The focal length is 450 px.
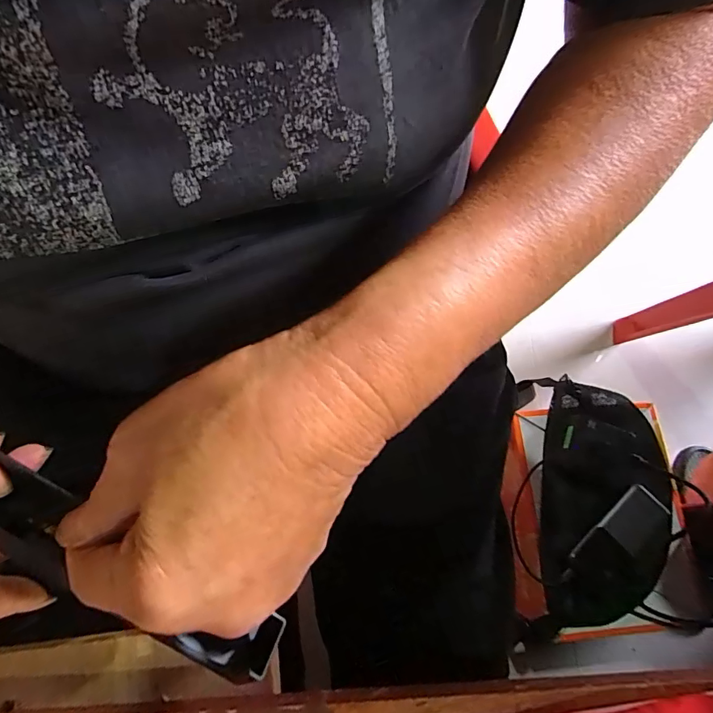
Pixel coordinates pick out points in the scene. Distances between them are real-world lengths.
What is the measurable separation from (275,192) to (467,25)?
0.293 feet

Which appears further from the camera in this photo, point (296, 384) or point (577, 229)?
point (577, 229)

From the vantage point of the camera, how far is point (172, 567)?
0.413ft

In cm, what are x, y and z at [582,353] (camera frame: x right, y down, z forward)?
(42.1, -0.6, 84.0)

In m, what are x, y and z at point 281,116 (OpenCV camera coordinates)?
(-0.025, -0.080, 0.151)

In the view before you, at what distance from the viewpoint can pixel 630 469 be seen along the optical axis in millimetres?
559

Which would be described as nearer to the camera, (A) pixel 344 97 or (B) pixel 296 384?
(B) pixel 296 384

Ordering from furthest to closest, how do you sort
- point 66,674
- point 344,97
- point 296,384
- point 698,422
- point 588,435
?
point 698,422
point 588,435
point 66,674
point 344,97
point 296,384

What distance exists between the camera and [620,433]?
0.572 metres

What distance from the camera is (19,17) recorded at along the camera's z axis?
0.369 feet

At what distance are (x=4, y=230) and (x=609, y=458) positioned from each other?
617mm

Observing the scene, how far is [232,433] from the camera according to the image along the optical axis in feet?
0.423

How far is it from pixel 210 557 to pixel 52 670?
0.182 metres

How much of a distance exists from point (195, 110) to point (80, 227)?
56 millimetres

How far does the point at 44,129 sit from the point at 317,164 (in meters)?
0.084

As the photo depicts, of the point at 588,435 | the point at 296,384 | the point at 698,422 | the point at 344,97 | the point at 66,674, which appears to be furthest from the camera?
the point at 698,422

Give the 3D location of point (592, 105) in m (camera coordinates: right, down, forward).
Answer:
(0.085, -0.090, 0.162)

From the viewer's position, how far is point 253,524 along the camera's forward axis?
0.437ft

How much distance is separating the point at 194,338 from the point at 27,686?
0.651 ft

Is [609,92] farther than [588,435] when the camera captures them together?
No

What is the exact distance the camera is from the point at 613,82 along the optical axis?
6.41 inches

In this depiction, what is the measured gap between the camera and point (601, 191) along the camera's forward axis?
159mm

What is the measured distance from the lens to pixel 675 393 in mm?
780
